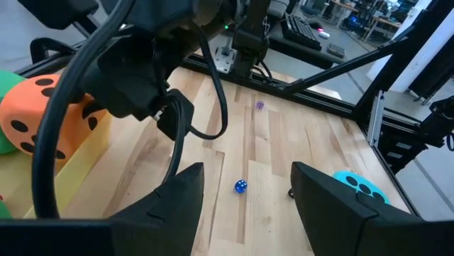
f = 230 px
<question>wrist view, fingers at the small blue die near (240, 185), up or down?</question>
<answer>down</answer>
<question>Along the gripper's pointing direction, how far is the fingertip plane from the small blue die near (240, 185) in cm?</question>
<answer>20.2 centimeters</answer>
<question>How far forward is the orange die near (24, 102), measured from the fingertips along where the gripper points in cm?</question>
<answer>14.4 centimeters</answer>
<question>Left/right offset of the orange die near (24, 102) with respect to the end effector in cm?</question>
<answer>left by 23.2 centimeters</answer>
